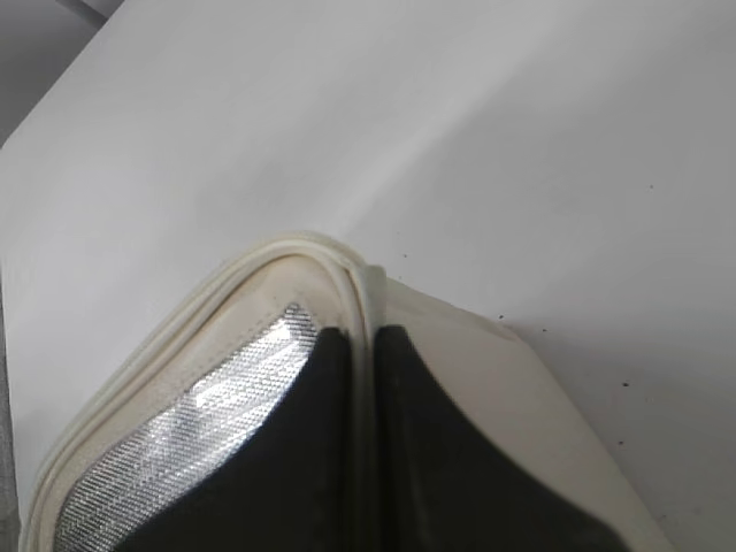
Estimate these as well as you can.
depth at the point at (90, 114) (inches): 20.0
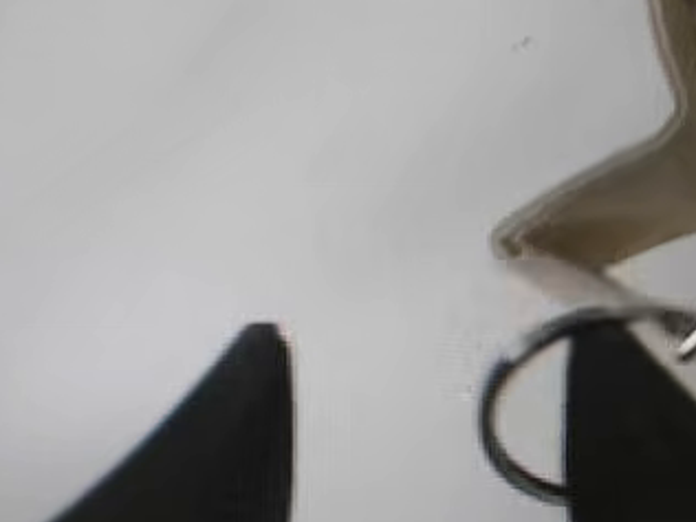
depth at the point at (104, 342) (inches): 11.7
